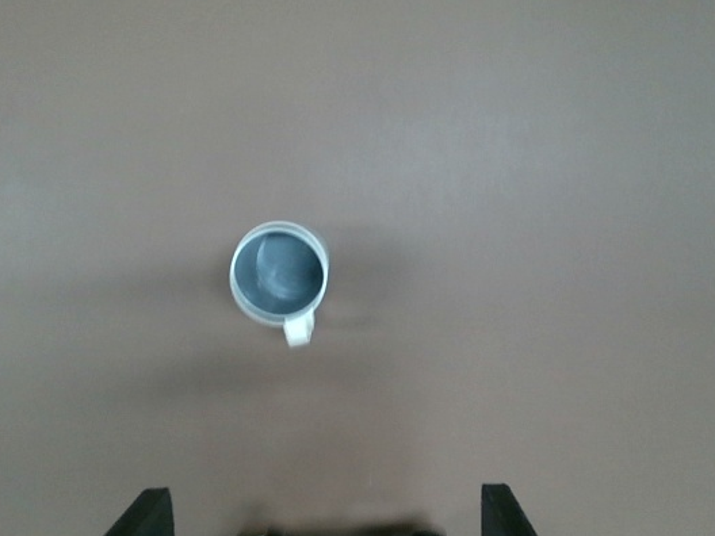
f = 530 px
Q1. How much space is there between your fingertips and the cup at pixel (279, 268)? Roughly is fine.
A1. 15 in

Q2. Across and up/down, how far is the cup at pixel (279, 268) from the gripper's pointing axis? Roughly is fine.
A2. left: 3 in and up: 2 in

